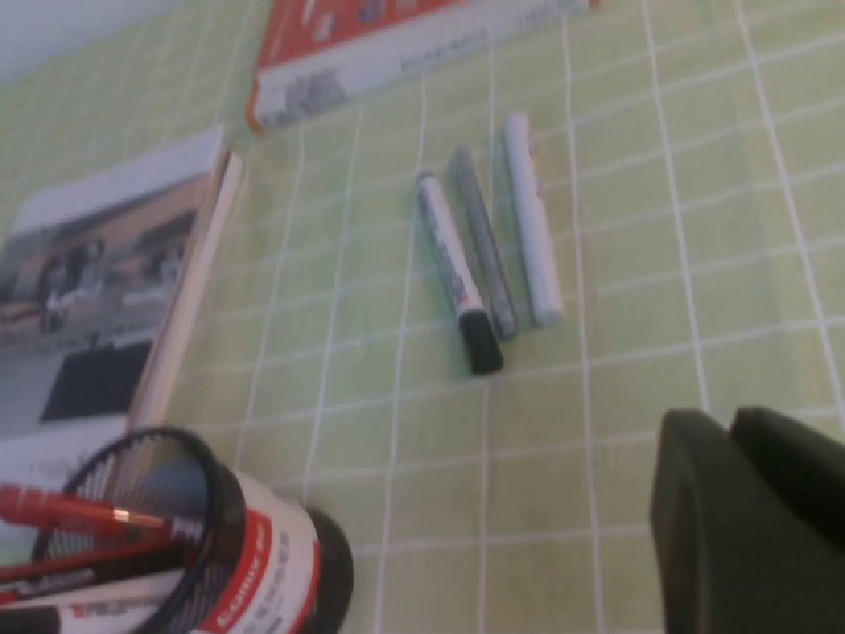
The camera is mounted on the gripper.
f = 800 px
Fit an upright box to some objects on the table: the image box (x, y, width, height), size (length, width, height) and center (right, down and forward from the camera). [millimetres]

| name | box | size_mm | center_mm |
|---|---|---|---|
| white marker | [417, 173, 86, 202] | [136, 15, 15] | [19, -25, 415] |

